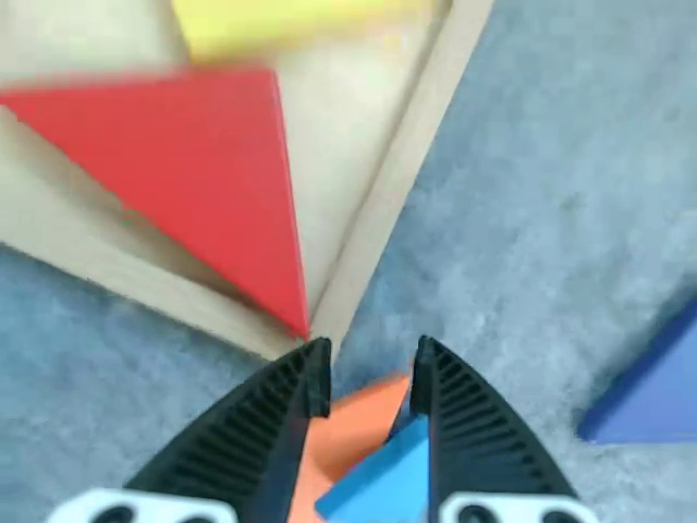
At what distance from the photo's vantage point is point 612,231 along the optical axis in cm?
14.6

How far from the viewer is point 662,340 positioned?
145 mm

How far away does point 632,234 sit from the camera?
0.482 feet

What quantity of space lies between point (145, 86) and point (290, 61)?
37mm

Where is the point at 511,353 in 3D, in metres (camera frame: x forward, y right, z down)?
(0.142, 0.043, 0.026)

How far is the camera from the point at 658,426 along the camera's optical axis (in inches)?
5.48

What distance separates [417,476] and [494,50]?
11.8 cm

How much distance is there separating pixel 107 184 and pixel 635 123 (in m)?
0.145

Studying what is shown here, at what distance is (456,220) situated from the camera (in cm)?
13.9

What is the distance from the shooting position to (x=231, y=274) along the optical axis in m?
0.118

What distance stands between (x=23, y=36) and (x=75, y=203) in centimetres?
4.2

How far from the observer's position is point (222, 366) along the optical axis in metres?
0.132

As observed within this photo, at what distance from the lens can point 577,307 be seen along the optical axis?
5.72 inches

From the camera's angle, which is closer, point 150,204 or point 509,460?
point 509,460

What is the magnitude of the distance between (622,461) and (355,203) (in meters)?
0.112

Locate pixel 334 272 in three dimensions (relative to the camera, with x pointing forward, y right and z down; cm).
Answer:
(12.9, -0.7, 0.3)

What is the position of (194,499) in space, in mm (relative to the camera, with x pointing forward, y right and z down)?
(74, -25, 36)

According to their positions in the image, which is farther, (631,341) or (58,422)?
(631,341)

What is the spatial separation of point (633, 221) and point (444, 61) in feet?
0.242

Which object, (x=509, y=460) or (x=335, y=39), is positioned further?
(x=335, y=39)

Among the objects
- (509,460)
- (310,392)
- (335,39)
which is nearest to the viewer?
(509,460)

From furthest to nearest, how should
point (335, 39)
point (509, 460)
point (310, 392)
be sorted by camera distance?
point (335, 39)
point (310, 392)
point (509, 460)

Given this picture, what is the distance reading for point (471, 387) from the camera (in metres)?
0.103
